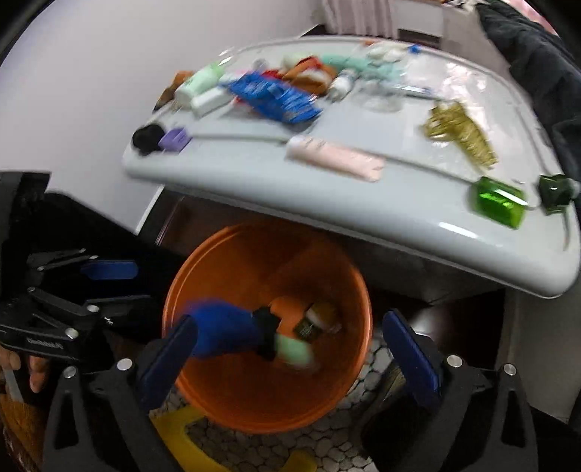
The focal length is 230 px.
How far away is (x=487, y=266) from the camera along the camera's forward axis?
11.7 centimetres

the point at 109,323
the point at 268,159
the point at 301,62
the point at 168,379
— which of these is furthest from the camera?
the point at 301,62

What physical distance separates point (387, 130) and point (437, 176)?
6.8 cm

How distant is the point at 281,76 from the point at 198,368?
0.416m

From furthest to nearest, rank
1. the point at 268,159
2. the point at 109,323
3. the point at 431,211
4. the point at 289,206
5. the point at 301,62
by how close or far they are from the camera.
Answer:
the point at 301,62
the point at 268,159
the point at 289,206
the point at 431,211
the point at 109,323

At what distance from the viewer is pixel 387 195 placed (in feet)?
0.509

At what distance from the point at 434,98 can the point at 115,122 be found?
2.311ft

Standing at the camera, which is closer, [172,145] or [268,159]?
[268,159]

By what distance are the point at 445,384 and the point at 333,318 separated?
1.187 feet

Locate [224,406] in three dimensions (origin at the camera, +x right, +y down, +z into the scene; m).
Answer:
(-0.076, 0.194, 0.202)

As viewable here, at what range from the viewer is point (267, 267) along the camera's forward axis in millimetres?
376

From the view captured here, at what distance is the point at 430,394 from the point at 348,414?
1.374ft

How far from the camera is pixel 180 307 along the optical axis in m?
0.257

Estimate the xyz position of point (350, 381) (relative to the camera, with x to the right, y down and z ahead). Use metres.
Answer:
(0.054, 0.128, 0.168)

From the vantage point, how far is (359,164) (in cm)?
16.9

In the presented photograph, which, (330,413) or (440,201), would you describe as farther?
(330,413)

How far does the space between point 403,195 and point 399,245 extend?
0.124 feet

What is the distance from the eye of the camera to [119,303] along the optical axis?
11.1 cm

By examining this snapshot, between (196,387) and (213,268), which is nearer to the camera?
(196,387)

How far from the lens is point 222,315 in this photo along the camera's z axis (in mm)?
251

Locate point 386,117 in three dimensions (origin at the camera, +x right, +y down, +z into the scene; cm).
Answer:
(9.8, -12.3, 19.9)

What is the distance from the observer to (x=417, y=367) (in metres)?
0.067

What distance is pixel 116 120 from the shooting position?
0.432m
